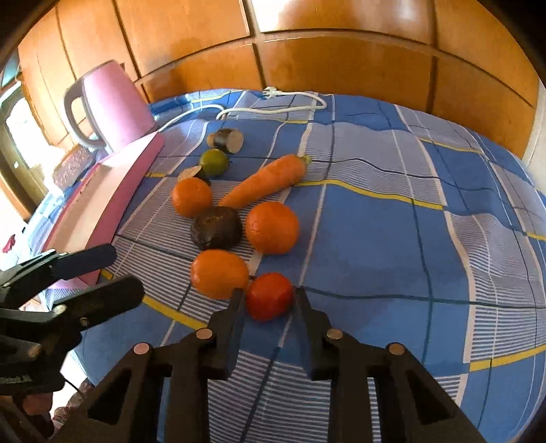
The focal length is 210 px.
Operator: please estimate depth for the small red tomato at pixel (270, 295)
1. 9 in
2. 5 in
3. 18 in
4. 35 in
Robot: 2
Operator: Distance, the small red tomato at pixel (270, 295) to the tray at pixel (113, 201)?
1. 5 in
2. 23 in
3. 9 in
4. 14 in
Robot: 3
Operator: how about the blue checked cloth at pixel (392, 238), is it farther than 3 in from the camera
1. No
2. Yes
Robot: 2
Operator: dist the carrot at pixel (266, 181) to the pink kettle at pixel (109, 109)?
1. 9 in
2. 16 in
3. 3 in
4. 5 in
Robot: 2
